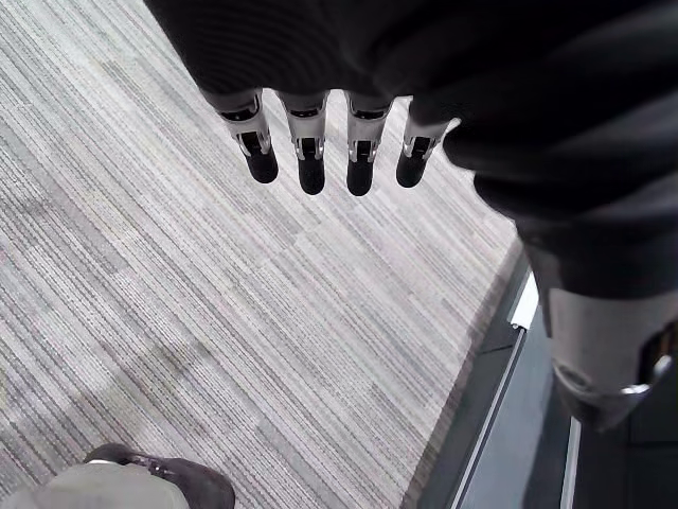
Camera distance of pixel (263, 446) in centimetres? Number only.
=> 46.9
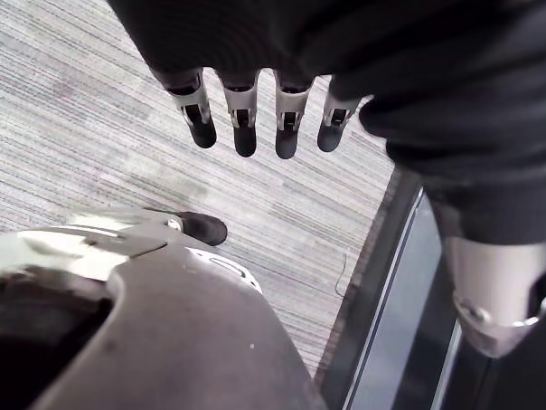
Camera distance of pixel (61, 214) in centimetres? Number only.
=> 50.9
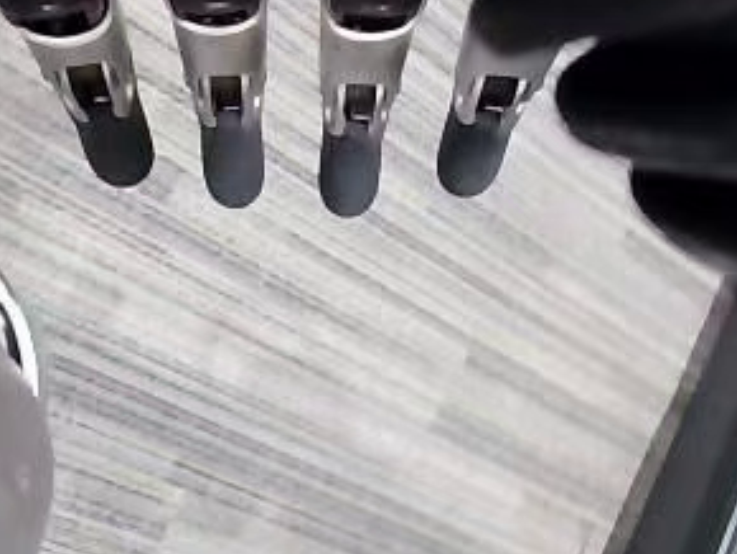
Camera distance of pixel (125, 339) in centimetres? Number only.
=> 57.8
